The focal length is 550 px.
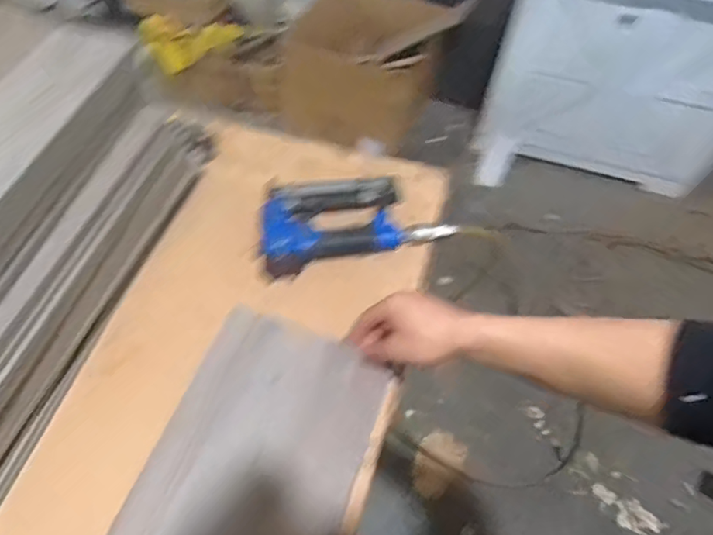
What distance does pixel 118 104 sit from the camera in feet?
1.89

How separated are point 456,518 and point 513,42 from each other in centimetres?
159.7

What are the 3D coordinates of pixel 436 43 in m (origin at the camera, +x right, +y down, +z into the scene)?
(0.298, -0.839, 2.058)

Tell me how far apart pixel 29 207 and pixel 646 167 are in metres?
2.30

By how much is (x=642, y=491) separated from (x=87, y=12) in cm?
250.7

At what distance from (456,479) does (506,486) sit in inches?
5.05

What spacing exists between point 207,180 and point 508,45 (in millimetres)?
1616

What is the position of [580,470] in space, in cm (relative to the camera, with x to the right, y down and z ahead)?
(57.0, 51.8, 142.4)

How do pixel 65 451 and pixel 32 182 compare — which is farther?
pixel 65 451

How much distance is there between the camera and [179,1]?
6.301 ft

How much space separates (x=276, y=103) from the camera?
1999mm

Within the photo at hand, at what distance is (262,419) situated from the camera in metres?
0.54

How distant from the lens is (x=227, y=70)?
2.01 metres

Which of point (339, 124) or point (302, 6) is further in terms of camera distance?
point (302, 6)

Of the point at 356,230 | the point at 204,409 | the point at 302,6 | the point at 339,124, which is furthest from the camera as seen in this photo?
the point at 302,6

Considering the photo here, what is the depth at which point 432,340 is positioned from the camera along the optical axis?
499 mm

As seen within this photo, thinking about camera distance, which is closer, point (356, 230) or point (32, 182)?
point (32, 182)

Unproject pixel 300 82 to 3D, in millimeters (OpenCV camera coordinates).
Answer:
(-198, -649, 1906)

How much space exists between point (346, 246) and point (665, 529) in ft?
3.84

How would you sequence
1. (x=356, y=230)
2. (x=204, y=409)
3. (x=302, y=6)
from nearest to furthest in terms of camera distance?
(x=204, y=409) → (x=356, y=230) → (x=302, y=6)

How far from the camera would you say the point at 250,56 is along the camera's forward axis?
6.091ft

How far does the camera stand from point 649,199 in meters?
2.16

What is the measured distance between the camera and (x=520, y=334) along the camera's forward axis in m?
0.46
